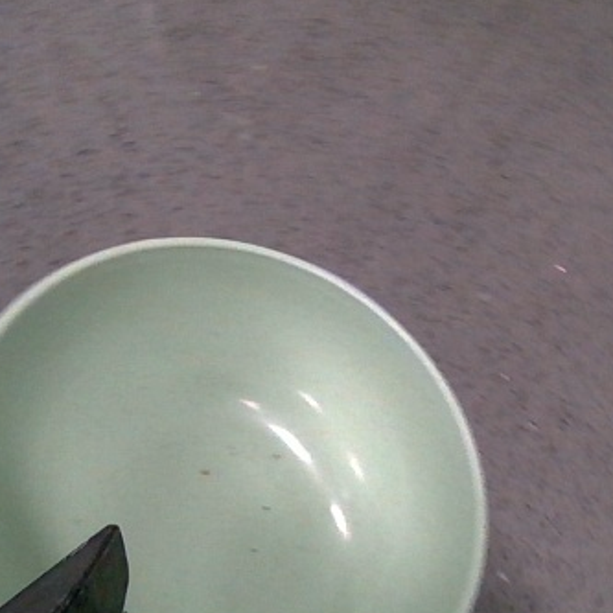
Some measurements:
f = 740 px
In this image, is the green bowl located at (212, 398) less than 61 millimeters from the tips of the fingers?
No.

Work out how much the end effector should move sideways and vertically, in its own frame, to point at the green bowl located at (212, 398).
54 millimeters to the left; 55 millimeters down.

